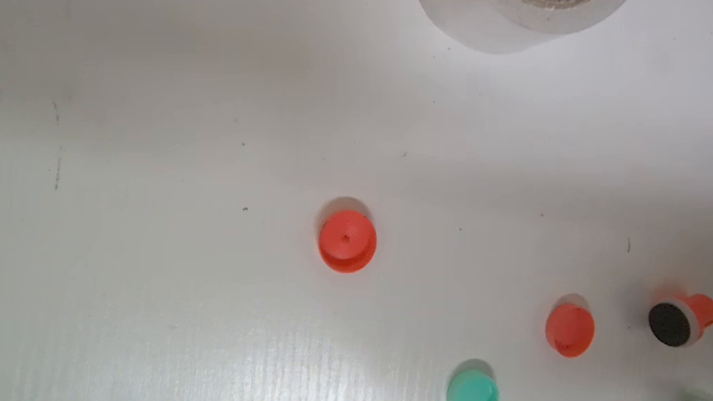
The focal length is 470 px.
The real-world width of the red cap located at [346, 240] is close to 2.7 centimetres.
